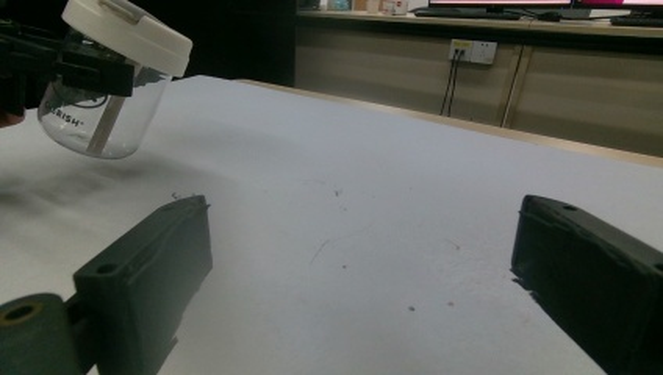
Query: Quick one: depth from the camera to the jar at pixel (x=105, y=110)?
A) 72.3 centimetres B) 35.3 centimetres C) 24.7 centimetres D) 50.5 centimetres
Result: C
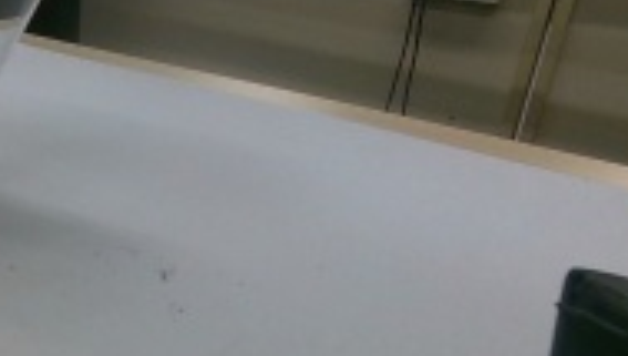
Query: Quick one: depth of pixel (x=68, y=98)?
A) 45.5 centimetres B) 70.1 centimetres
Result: A
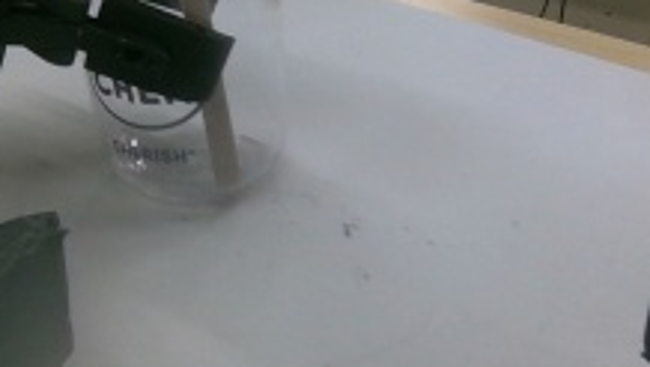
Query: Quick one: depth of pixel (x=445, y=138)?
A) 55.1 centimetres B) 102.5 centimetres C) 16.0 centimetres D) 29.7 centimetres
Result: D
